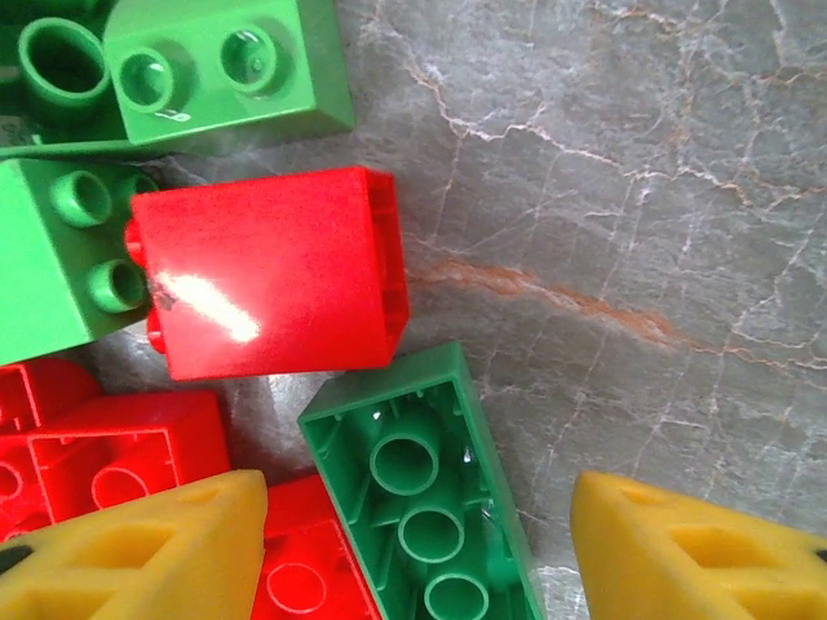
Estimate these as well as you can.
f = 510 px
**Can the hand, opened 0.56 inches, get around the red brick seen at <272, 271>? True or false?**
False.

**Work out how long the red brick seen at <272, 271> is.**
~1.8 inches.

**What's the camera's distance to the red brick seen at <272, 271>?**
~3.1 inches.

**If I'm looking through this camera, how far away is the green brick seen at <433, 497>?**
~3.9 inches.

